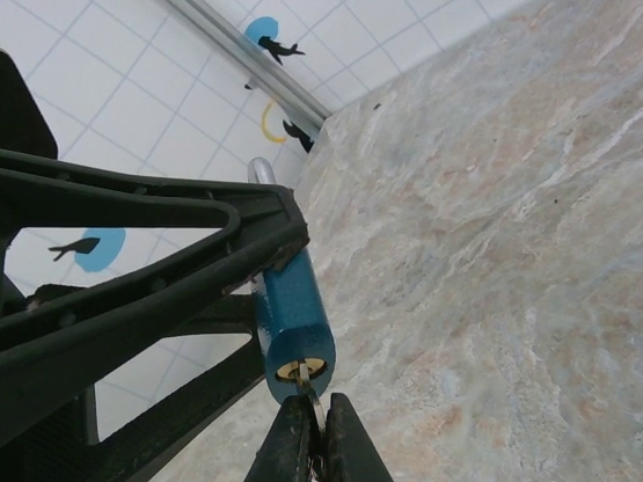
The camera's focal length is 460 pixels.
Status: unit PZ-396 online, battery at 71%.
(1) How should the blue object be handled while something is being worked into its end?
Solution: Hold its body firmly and keep it steady so that the keyhole stays lined up.
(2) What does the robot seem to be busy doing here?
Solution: Working a key in a padlock.
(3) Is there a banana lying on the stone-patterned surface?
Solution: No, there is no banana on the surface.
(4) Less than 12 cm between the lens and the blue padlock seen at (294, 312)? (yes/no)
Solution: yes
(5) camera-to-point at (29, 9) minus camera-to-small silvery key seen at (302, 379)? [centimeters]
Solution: roughly 48.9 cm
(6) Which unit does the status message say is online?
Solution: The status message says unit PZ-396 is online.
